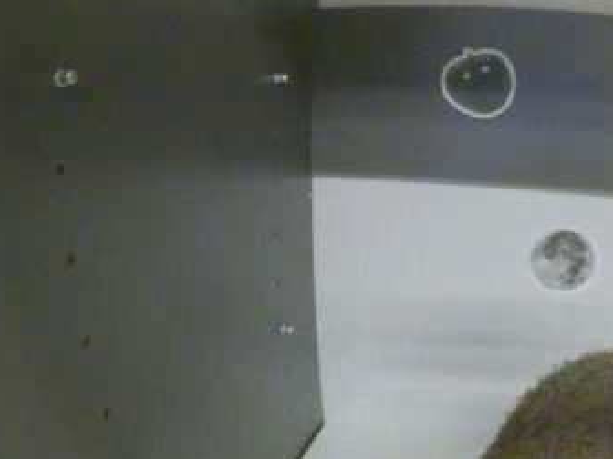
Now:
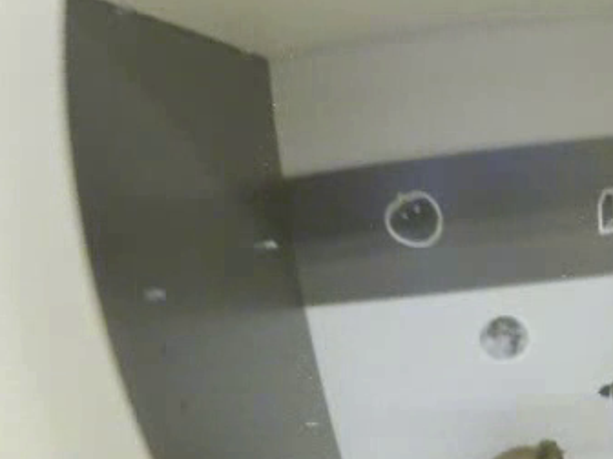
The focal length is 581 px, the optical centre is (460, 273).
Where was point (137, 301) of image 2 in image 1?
[36, 78]
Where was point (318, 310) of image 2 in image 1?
[328, 179]
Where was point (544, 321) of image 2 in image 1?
out of view
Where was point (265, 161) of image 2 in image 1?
out of view
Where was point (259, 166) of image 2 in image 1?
out of view
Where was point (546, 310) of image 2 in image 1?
out of view
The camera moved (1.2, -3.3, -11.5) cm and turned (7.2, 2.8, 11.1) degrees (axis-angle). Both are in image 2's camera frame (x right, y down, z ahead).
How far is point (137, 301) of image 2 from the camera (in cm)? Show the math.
Match in image 1: (36, 78)
Lens distortion: too large to triangulate
Estimated depth: about 24.0 cm
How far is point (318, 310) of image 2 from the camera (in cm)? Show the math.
Match in image 1: (328, 179)
Lens distortion: too large to triangulate
Estimated depth: about 48.0 cm
